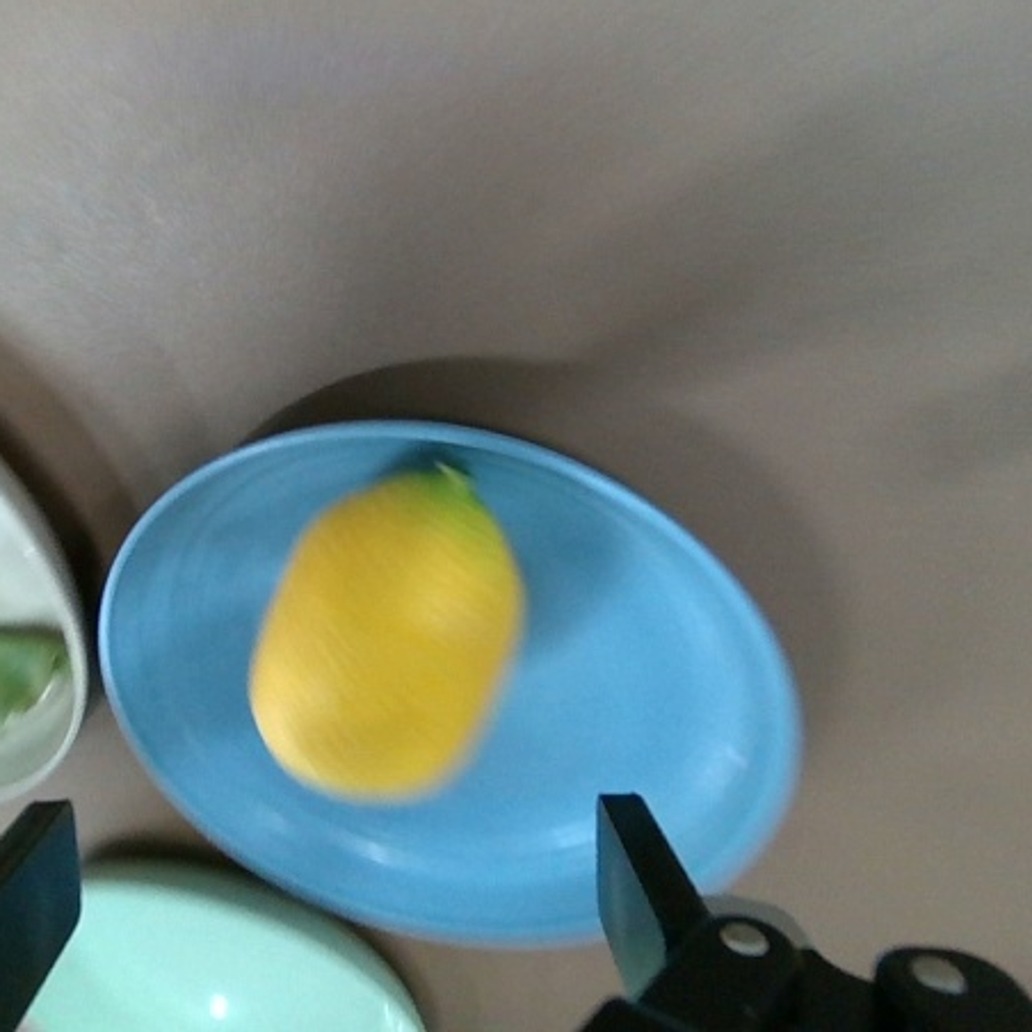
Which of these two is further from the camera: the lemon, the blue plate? blue plate
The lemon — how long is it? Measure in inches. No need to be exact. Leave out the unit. 3
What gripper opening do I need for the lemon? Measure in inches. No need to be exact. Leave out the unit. 2
